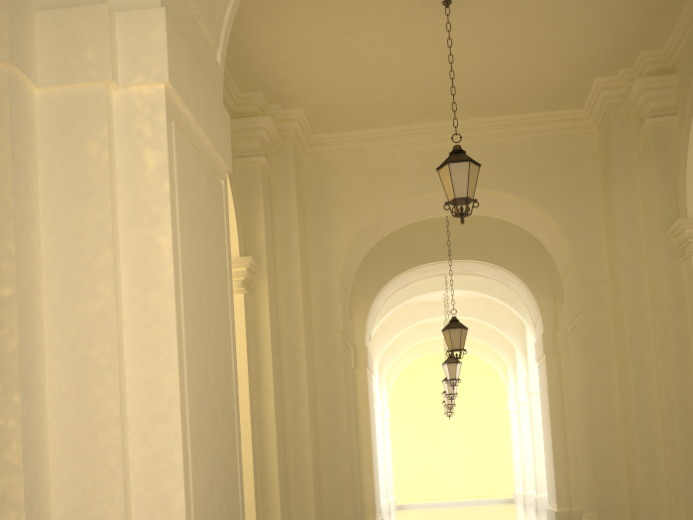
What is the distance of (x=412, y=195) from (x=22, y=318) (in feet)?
31.7

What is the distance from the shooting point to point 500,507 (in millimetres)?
28911

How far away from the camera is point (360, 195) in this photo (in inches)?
542

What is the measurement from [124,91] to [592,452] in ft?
31.3

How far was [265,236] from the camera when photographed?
39.2 ft

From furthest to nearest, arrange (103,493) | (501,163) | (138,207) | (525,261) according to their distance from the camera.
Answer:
(525,261)
(501,163)
(138,207)
(103,493)

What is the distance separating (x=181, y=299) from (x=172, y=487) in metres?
1.07

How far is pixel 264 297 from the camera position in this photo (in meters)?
11.7

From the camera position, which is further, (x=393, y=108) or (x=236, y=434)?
(x=393, y=108)

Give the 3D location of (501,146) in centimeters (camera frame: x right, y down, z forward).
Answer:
(235, -169, 1371)

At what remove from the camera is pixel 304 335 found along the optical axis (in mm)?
12385

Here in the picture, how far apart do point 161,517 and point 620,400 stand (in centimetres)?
946

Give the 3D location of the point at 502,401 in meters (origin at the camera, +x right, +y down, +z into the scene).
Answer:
(7.06, 6.33, 38.83)

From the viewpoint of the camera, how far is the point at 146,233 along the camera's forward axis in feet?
16.1

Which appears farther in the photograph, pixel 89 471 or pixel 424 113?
pixel 424 113

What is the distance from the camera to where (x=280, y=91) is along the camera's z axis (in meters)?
12.4

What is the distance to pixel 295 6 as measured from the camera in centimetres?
1036

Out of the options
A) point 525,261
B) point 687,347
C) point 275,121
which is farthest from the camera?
point 525,261

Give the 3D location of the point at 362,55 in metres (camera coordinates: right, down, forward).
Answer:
(0.20, -2.51, 11.52)

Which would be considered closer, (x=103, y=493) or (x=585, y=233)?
(x=103, y=493)

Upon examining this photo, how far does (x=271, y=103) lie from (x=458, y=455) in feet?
93.8

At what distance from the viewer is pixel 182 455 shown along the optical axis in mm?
4594

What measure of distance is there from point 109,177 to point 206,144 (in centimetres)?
114
